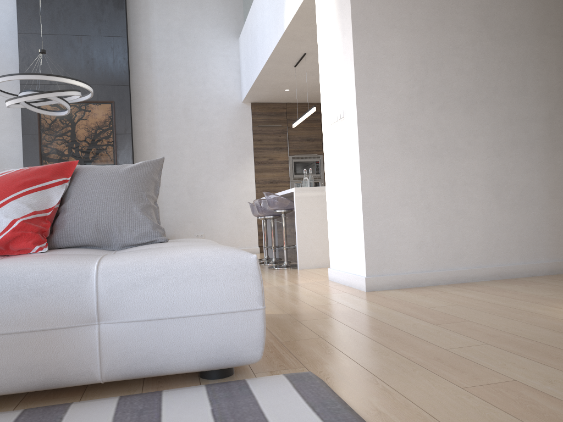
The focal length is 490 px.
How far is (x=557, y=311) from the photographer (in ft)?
7.75

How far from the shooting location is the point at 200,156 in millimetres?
7854

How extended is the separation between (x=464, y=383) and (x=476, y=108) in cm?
262

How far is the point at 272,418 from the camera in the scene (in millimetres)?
1223

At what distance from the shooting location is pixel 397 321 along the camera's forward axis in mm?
2318

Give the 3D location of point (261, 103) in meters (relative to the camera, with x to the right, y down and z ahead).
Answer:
(-0.33, -1.79, 8.11)

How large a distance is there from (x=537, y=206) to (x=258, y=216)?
352 centimetres

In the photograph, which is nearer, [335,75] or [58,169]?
[58,169]

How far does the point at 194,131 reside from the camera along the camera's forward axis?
7.85 metres

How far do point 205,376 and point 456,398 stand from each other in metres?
0.78

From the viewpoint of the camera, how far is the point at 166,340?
147cm

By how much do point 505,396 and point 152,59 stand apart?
752 cm

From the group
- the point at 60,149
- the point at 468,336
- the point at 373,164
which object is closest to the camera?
the point at 468,336

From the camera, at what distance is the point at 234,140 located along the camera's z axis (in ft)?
26.2

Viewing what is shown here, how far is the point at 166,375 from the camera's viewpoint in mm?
1670

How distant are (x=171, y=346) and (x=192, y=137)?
21.8ft

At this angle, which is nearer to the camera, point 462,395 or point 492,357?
point 462,395

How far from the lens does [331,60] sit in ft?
12.4

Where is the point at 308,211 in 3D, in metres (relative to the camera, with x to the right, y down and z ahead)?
(0.28, 0.00, 5.07)

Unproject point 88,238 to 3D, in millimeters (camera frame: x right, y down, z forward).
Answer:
(-818, 118, 2064)

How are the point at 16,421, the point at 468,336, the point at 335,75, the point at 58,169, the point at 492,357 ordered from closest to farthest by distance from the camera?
the point at 16,421 < the point at 492,357 < the point at 468,336 < the point at 58,169 < the point at 335,75

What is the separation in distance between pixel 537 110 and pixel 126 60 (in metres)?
5.81

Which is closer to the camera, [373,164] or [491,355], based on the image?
[491,355]
